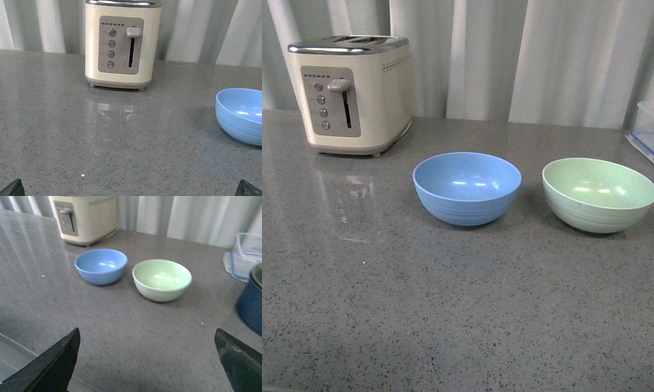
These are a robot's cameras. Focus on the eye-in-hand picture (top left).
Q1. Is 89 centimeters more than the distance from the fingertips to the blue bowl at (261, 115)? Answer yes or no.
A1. Yes

